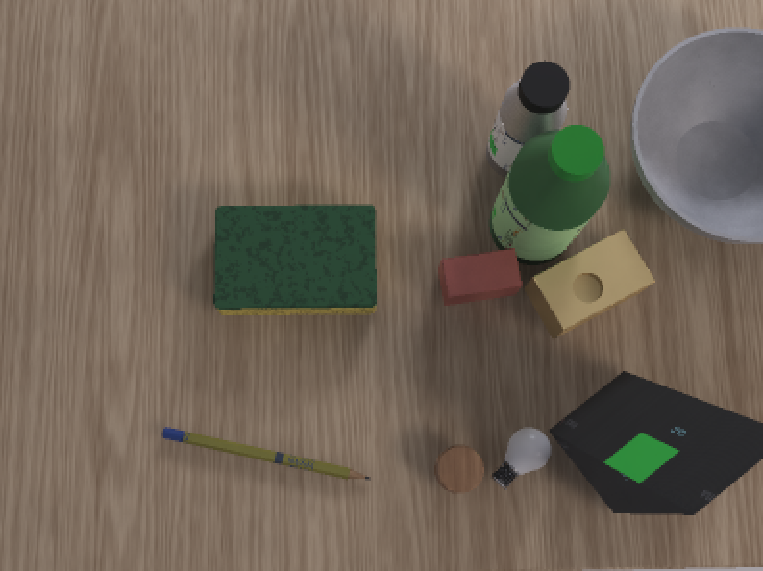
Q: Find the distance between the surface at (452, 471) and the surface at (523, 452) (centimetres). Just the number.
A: 4.9
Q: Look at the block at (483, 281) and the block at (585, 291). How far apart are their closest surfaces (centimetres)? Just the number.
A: 0.7
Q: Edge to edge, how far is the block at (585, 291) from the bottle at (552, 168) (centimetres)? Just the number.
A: 0.8
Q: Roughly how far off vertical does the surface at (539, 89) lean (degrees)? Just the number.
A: 90
